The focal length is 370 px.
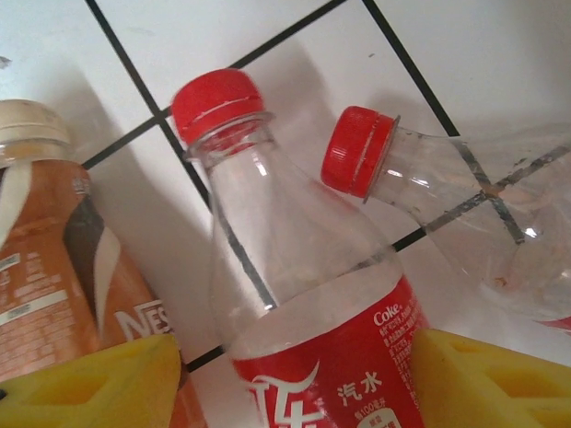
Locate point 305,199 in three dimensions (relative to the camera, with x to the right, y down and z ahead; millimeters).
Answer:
(6, -5, 117)

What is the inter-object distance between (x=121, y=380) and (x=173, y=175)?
0.104 metres

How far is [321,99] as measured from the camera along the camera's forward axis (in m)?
0.151

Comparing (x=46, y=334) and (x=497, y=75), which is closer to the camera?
(x=46, y=334)

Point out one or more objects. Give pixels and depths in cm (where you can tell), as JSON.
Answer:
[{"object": "brown bottle", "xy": [45, 268], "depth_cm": 11.4}, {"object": "clear red-label bottle", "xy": [295, 295]}]

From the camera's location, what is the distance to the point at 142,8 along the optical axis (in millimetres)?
158

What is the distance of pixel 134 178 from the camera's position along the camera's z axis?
0.519 ft

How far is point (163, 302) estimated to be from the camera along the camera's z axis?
0.516 ft

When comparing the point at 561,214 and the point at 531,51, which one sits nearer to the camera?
the point at 561,214

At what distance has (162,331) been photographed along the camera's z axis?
0.130 meters

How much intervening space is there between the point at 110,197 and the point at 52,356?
75 millimetres

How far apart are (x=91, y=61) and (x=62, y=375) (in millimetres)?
141

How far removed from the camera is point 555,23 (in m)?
0.142

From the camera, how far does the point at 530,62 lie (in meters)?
0.143

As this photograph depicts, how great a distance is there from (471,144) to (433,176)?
2.8 cm

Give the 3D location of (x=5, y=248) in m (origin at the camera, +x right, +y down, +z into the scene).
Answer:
(-0.091, 0.011, 0.117)

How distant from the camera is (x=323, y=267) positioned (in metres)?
0.099

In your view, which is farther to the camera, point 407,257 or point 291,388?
point 407,257
